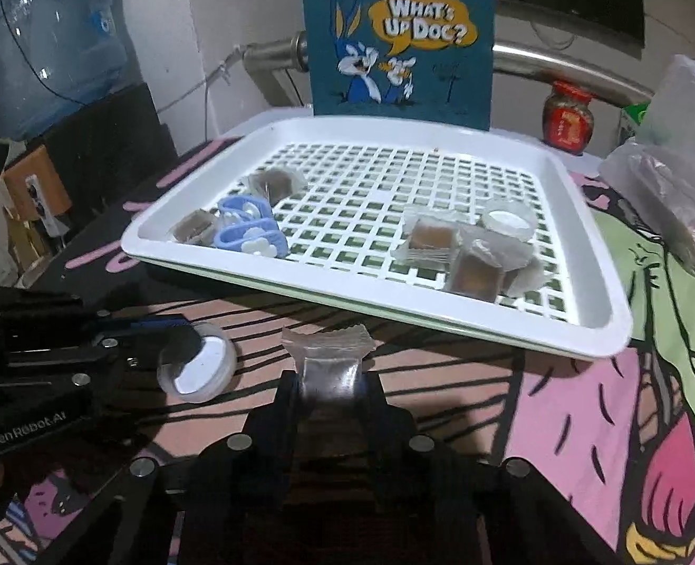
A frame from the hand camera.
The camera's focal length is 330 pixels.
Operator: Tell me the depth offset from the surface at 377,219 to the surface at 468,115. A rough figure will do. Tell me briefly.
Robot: Roughly 6 inches farther from the camera.
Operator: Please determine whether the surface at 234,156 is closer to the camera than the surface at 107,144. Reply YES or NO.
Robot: YES
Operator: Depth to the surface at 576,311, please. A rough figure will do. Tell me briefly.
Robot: Looks like 6 inches.
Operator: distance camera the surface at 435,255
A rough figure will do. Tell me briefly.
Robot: Close to 7 inches.
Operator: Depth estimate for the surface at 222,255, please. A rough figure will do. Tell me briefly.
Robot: It's 6 inches away.
